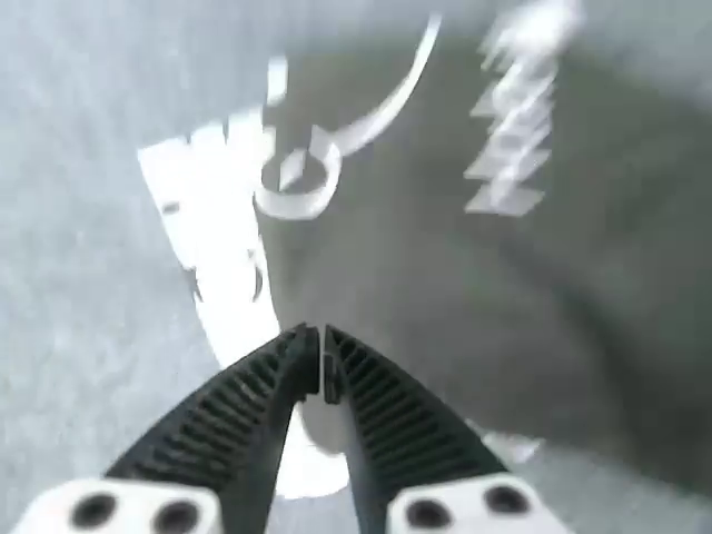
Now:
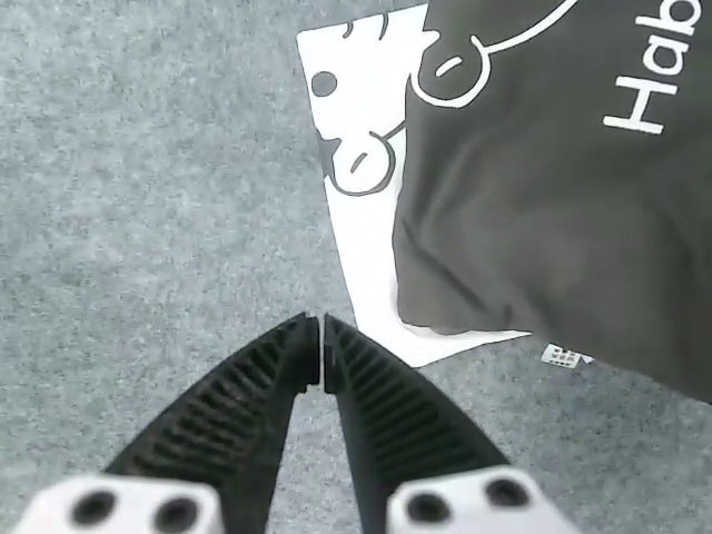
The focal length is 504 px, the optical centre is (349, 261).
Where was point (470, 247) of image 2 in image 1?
hidden
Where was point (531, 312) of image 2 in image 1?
hidden
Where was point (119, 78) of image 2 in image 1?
out of view
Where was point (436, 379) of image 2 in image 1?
hidden
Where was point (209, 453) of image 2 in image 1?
on the gripper
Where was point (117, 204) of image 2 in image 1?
out of view
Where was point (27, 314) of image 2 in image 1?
out of view
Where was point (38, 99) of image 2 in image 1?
out of view
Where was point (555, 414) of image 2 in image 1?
hidden
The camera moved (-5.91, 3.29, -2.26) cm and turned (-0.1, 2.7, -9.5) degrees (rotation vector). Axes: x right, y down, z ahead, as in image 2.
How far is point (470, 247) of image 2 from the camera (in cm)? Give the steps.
In image 1: hidden, so can't triangulate
Depth by eye ≈ 19.6 cm
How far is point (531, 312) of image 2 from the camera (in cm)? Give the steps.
In image 1: hidden, so can't triangulate
Depth by eye ≈ 19.4 cm
